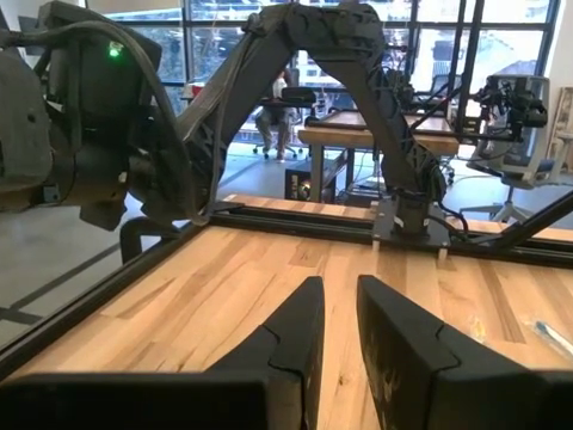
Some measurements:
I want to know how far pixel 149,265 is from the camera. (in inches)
22.3 in
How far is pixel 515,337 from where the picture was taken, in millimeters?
414 mm
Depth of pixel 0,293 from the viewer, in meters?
2.098 m
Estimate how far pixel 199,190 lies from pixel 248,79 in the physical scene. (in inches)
4.5 in
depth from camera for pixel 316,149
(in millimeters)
1856 mm
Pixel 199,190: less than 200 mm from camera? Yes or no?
no
